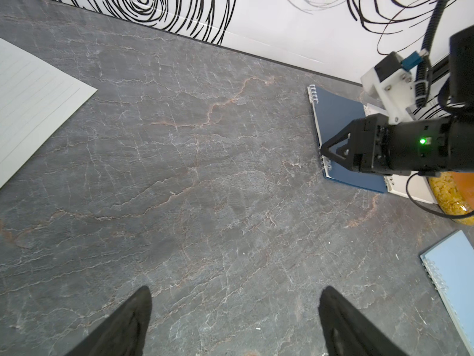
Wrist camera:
[request] After a 60 centimetres push forward along its pointing axis, is the end effector still shy of the navy notebook at (335,110)? Reply YES or NO.
[reply] NO.
[request] Relative to the gripper, how far over to the left or right is the navy notebook at (335,110), in cm?
[reply] Right 20.8 centimetres.
[request] Find the distance between the lined page at (17,97) and the camera. (in cm)
[reply] About 20.6 centimetres.
[request] The lined page at (17,97) — left of the gripper or not? Reply YES or NO.
[reply] YES.
